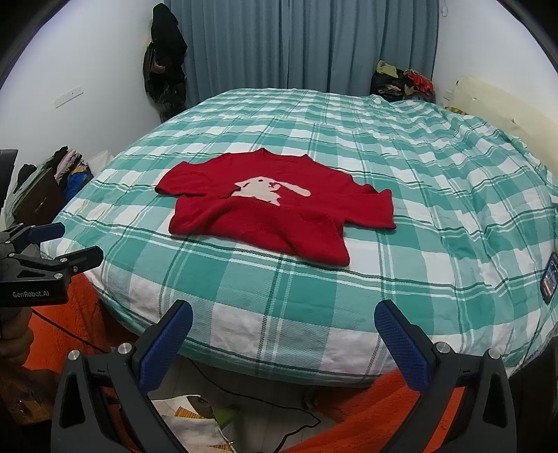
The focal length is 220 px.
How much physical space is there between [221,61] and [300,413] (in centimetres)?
309.8

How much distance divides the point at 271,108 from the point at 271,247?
3.049 ft

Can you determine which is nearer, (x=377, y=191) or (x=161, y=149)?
(x=377, y=191)

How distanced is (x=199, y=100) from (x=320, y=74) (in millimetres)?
1572

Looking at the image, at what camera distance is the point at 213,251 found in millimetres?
351

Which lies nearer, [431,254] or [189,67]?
[431,254]

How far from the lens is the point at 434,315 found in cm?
27.7

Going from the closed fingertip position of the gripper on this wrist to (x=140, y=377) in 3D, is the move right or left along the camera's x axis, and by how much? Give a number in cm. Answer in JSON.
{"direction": "left", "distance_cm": 5.7}

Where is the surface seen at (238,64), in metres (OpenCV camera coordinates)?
(-0.518, -2.061, 1.873)

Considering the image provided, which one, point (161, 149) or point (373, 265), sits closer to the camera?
point (373, 265)

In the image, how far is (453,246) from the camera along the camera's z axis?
0.37m

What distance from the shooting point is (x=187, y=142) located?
69.6 centimetres

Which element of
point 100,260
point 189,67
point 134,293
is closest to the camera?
point 100,260

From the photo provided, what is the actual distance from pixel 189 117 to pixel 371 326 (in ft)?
3.92

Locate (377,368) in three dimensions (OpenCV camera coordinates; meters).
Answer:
(0.145, 0.196, 0.263)

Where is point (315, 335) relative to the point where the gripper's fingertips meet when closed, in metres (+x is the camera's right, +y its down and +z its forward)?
(0.046, 0.099, 0.151)

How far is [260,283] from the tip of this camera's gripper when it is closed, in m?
0.19

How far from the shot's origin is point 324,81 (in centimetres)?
190.1

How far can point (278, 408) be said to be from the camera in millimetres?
550

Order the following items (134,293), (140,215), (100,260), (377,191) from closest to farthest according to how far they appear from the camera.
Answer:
(100,260)
(134,293)
(140,215)
(377,191)

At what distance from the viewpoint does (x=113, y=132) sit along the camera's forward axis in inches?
60.67

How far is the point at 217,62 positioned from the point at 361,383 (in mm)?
2971

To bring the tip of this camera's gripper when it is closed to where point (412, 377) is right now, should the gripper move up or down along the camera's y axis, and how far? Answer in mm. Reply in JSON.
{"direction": "down", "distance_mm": 25}

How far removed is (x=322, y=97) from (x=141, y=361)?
64.20 inches

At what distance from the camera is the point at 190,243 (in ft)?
1.18

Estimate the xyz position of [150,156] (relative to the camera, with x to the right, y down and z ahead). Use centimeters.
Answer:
(-48.8, -30.9, 64.9)

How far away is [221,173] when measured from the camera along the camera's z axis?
0.52 metres
